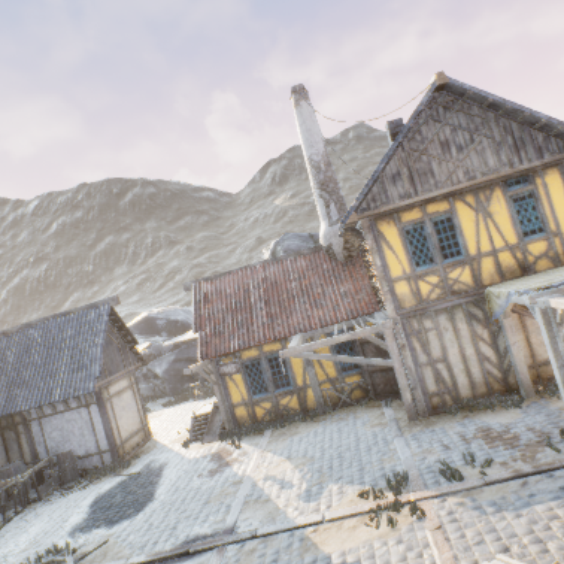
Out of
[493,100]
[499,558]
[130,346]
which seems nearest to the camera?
[499,558]

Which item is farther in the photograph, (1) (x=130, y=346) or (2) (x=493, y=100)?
(1) (x=130, y=346)

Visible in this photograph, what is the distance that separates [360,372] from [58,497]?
10853 millimetres

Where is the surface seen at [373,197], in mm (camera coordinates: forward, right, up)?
(13378, 2585, 2398)

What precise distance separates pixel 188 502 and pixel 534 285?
10024 millimetres

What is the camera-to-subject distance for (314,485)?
37.4 ft

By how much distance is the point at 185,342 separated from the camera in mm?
31530

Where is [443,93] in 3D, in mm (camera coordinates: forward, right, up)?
(13043, 4480, 5245)

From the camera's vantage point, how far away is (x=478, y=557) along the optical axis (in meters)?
7.34

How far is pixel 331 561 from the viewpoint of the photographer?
27.1 feet

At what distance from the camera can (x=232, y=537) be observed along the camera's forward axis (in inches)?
391

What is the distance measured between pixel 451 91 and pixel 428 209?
324 cm

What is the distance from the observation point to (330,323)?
54.1 feet

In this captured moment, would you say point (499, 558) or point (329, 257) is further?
point (329, 257)

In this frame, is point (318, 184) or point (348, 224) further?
point (318, 184)

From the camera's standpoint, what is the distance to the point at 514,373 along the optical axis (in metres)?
13.4

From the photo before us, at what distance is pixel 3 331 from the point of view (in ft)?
64.3

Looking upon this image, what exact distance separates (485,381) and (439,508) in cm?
549

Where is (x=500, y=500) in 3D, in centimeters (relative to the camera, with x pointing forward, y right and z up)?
(863, 387, -385)

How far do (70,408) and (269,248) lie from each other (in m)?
14.0

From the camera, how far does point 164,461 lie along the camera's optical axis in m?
16.6

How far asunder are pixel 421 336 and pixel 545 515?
6.19 m

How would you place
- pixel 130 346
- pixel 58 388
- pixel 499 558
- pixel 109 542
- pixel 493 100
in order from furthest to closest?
pixel 130 346 > pixel 58 388 > pixel 493 100 > pixel 109 542 > pixel 499 558
